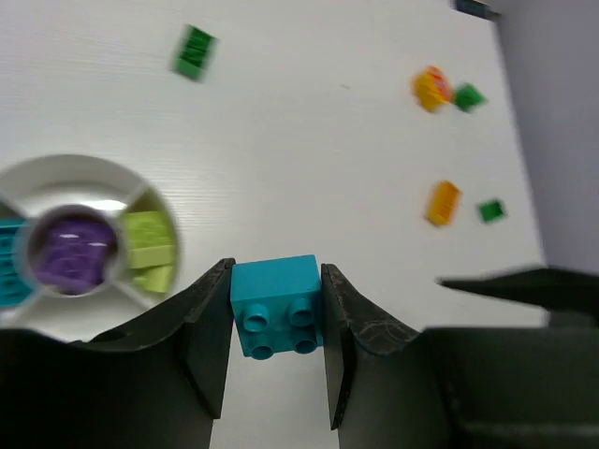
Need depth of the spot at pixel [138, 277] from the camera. It's roughly 29 cm from the lens.
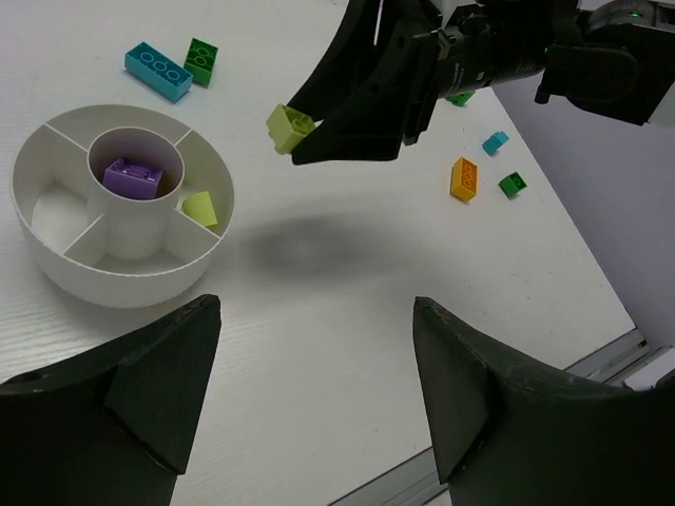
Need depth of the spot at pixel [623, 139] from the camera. It's roughly 71 cm from the lens.
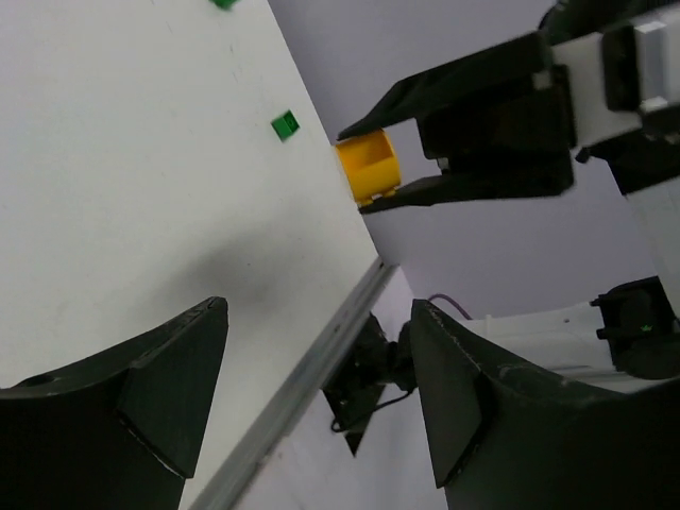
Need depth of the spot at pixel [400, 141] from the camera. It's roughly 77 cm from the lens.
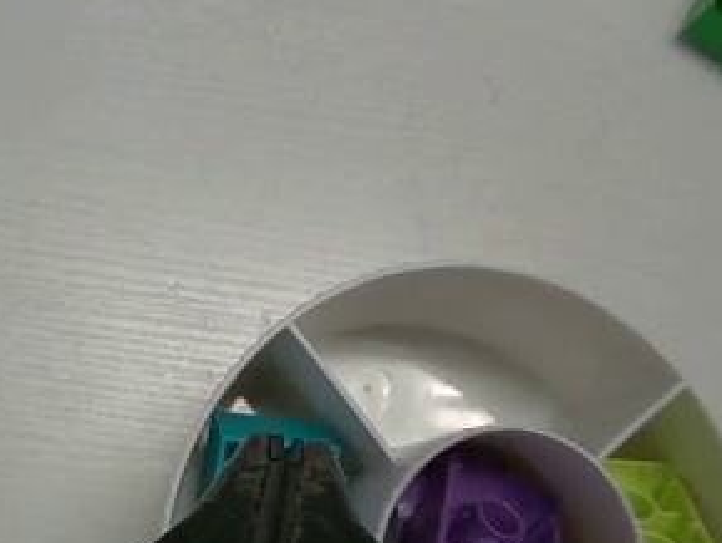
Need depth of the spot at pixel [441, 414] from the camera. It's roughly 32 cm from the lens.
